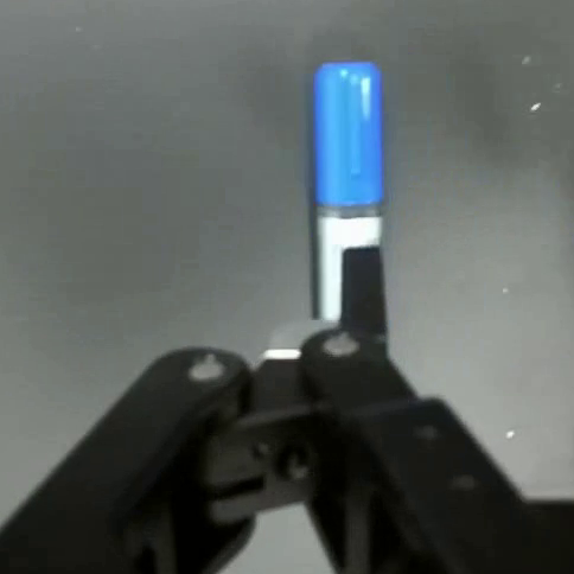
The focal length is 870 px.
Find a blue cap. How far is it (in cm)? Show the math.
Location: (348, 82)
Edge pixels: (347, 63), (350, 207)
Size in pixels = √((350 - 347)² + (207 - 63)²) = 144 px
True size ≈ 3.8 cm
Depth = focal length × true size / size in pixels = 870 × 3.8 / 144 = 23.0 cm
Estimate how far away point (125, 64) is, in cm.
23.6
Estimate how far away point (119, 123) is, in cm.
23.9
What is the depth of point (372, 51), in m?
0.24
